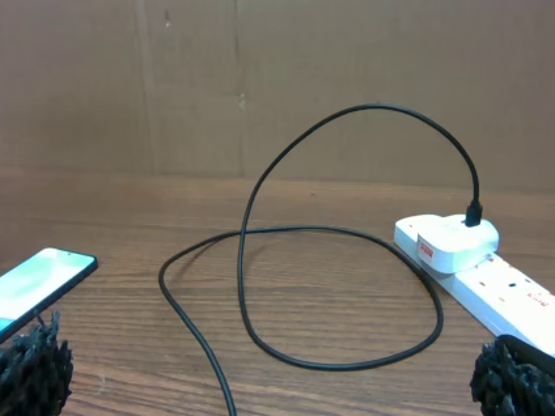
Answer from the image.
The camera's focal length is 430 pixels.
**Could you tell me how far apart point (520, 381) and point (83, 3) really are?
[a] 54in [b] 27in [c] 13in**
b

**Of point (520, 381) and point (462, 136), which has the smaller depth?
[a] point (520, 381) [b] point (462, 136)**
a

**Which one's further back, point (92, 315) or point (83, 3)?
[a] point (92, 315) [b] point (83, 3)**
b

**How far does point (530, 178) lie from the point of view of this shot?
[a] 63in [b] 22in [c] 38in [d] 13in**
b

